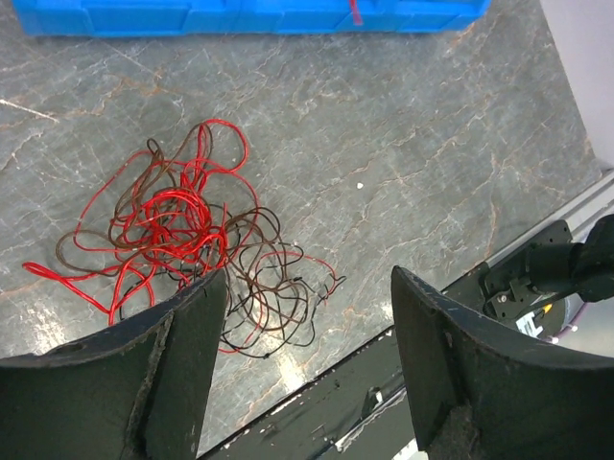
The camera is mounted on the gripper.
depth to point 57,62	0.289 m.
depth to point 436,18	0.416 m.
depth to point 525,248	0.495 m.
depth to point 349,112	0.406 m.
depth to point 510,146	0.520 m.
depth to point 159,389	0.084 m.
